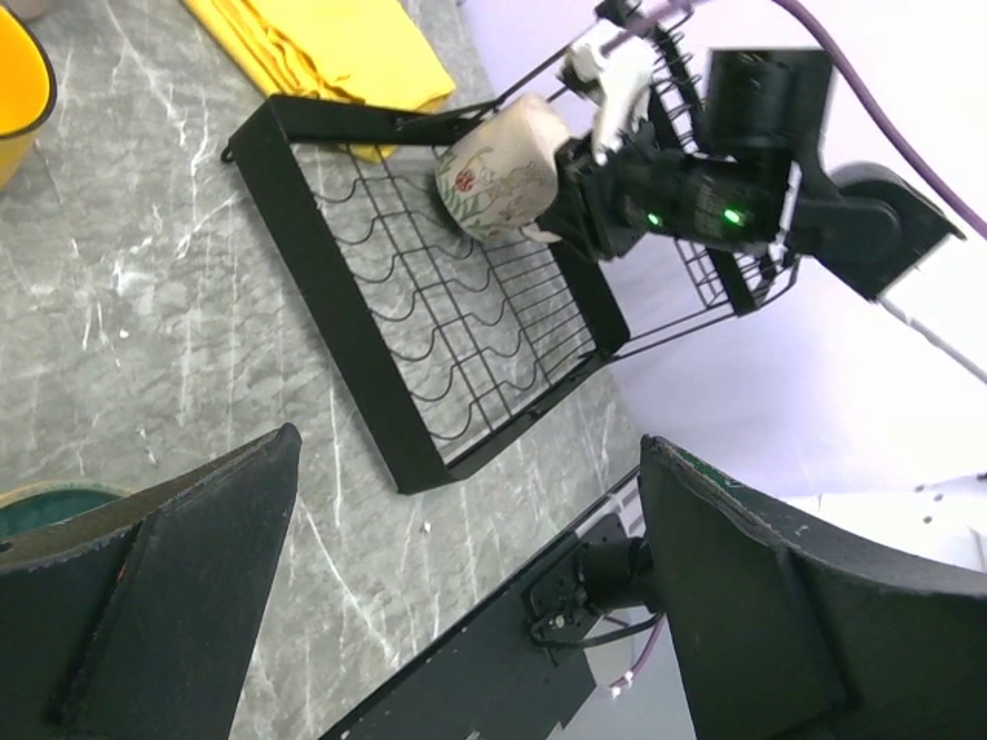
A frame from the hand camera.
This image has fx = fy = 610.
Q1. How far ahead of the fingertips, along the approach axis, is the yellow mug at (25, 65) (inches)? Roughly is fine. Reply in plain English.
A1. To be level with the yellow mug at (25, 65), the gripper must still advance 8 inches.

Q2. Please report the left/right offset of the yellow mug at (25, 65) from the gripper. In inches, please. Roughly is fine. Reply in plain English.
A2. Measured sideways from the fingers, the position of the yellow mug at (25, 65) is 8 inches to the left.

